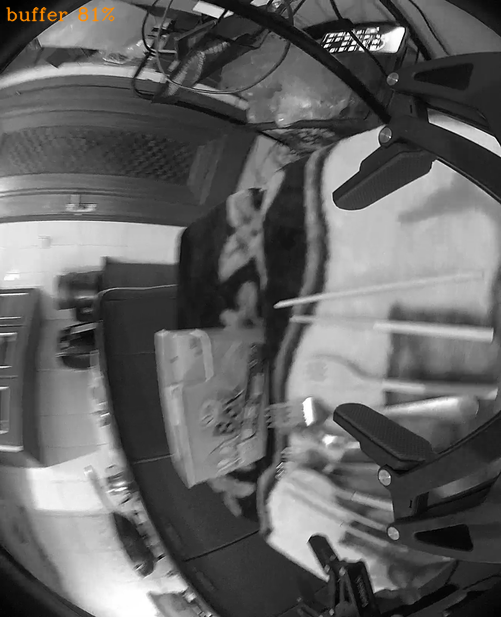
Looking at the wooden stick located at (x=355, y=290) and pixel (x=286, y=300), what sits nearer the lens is the wooden stick located at (x=355, y=290).
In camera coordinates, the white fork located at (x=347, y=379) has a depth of 18.2 centimeters.
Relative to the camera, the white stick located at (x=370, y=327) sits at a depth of 16.7 centimeters.
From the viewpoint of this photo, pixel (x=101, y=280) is 116.2 centimeters away.
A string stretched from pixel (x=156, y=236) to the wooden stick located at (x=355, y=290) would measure 153.4 centimeters.
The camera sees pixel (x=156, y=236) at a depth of 140.0 centimeters.
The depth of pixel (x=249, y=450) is 26.3 centimeters.
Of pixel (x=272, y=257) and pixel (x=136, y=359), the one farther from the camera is pixel (x=136, y=359).
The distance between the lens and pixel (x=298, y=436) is 22.3 centimeters.
